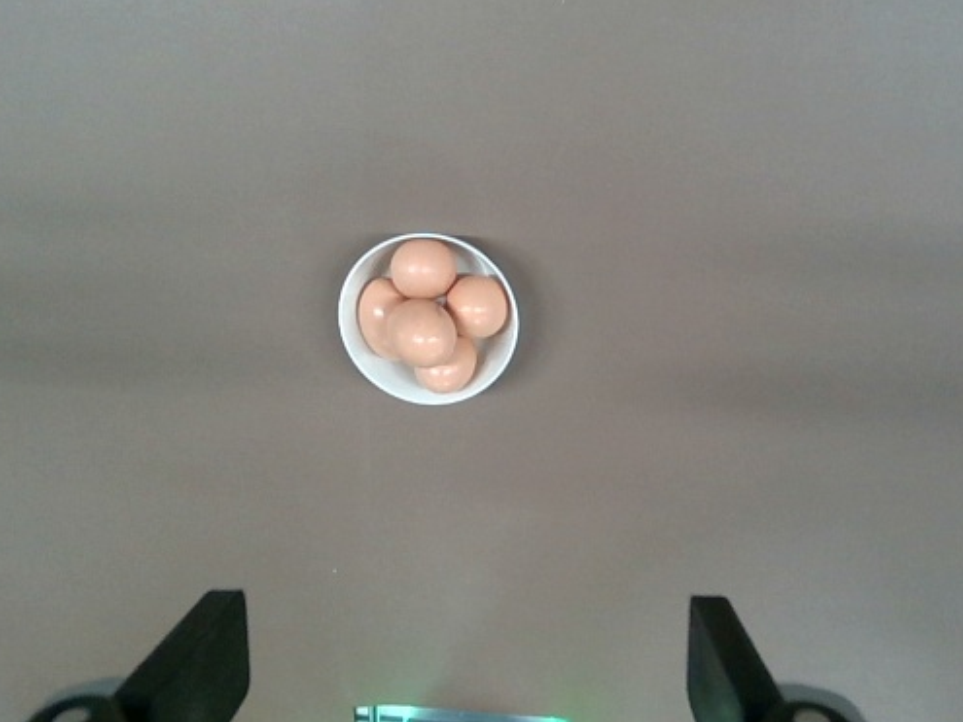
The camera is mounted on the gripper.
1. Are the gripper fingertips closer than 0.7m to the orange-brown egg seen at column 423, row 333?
Yes.
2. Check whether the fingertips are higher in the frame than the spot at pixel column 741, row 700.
Yes.
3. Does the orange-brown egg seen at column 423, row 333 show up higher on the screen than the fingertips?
Yes.
